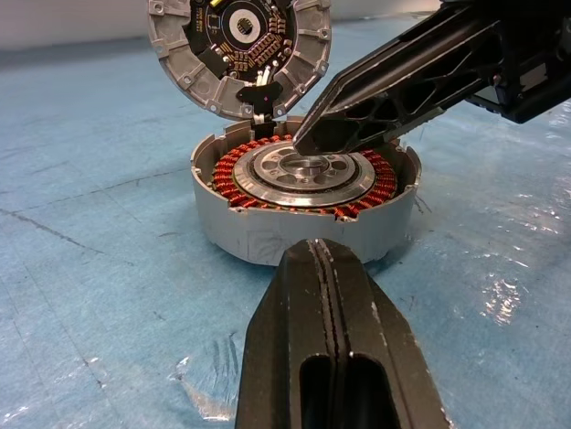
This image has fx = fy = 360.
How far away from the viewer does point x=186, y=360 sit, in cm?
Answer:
Maybe 10.7 centimetres.
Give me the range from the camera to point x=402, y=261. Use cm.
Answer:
It's 14.7 centimetres away.
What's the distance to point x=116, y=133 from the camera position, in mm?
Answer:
I'd estimate 253 millimetres.
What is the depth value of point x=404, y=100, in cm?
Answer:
It's about 12.4 centimetres away.
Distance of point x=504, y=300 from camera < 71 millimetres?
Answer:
No.
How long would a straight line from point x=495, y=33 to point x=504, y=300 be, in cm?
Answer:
Around 9.0 centimetres, point to point.
